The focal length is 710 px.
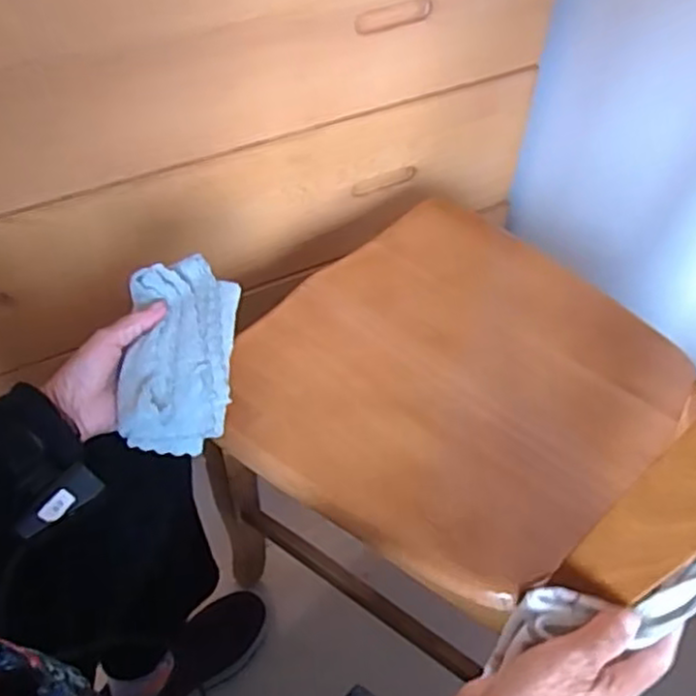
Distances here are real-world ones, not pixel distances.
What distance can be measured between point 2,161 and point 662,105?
0.686 meters

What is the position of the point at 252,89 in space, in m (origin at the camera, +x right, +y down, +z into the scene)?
(-0.097, -0.259, 0.751)

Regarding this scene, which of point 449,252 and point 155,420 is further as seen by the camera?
point 449,252

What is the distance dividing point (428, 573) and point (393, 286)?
0.301 m

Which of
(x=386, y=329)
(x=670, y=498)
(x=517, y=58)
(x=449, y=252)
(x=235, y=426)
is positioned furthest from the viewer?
(x=517, y=58)

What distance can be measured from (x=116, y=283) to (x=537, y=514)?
20.65 inches

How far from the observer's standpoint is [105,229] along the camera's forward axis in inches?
30.16

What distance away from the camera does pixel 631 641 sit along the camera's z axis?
15.26 inches

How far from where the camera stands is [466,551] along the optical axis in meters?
0.543

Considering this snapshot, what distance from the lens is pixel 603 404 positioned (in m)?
0.636

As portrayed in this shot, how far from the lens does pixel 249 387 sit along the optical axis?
0.651 metres

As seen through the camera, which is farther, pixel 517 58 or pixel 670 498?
pixel 517 58

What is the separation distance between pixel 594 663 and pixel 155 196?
62.6 cm

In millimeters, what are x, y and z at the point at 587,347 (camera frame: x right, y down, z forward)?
(227, 1, 679)

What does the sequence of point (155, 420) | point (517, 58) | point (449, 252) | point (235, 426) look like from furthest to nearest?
point (517, 58), point (449, 252), point (235, 426), point (155, 420)

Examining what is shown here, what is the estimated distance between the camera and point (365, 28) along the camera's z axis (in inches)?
30.20

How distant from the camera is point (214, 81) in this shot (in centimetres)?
72.8

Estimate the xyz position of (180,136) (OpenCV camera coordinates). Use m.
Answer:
(-0.171, -0.212, 0.748)

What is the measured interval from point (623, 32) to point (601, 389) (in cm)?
40.3

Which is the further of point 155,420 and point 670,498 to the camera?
point 155,420

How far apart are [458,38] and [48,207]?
477mm

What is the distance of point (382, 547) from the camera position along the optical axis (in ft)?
1.805

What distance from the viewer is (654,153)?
2.779ft
